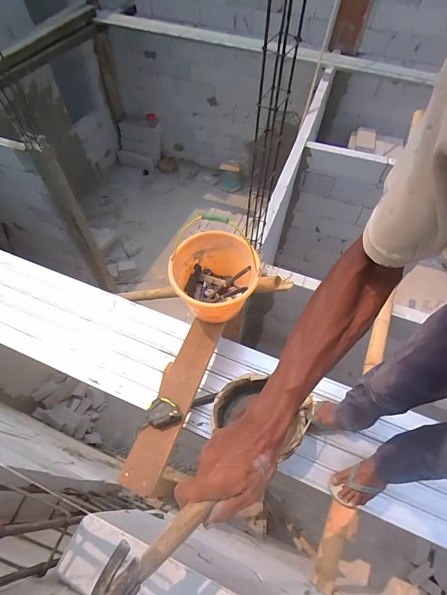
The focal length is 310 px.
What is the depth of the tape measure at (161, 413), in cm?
94.4
